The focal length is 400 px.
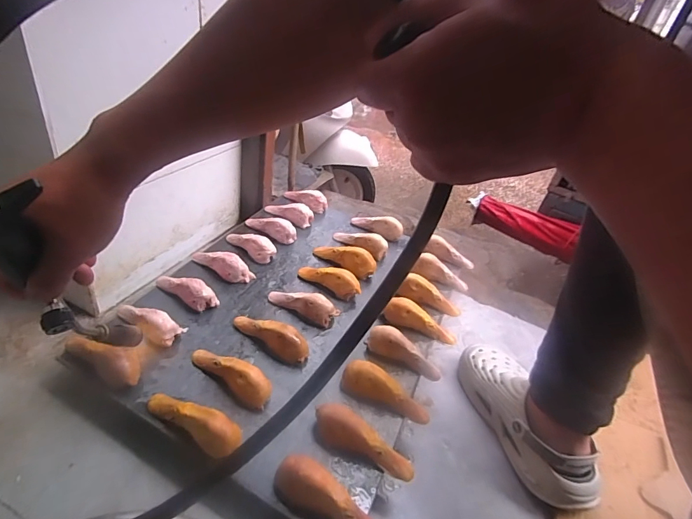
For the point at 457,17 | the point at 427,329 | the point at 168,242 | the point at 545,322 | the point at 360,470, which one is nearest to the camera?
the point at 457,17

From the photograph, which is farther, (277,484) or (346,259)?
(346,259)

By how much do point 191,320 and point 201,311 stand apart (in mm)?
25

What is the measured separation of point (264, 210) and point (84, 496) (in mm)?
691

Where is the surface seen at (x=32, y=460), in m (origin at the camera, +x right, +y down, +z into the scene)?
(-0.442, 0.284, 0.512)

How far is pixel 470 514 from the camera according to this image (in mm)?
579

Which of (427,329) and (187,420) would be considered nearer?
(187,420)

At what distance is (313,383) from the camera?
0.919 ft

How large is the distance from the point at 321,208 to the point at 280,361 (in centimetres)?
50.0

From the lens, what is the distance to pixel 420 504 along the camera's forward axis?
0.577 meters

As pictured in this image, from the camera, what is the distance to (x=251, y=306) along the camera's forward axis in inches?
28.69

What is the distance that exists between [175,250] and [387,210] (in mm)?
764

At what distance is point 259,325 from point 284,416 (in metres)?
0.399

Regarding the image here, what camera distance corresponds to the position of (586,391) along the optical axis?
1.904 feet

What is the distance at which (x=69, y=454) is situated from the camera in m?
0.529

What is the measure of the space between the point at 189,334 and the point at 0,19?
562 millimetres

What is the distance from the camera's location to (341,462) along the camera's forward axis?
0.535m

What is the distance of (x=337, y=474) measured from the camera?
52.4 centimetres

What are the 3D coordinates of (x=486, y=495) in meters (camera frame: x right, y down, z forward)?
(0.201, 0.346, 0.606)

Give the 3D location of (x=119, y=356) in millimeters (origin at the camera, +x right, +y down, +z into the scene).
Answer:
(-333, 142, 547)

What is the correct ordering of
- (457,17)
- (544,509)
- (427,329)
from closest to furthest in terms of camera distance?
(457,17), (544,509), (427,329)

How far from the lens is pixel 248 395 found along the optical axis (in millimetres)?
557

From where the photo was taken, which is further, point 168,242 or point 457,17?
point 168,242
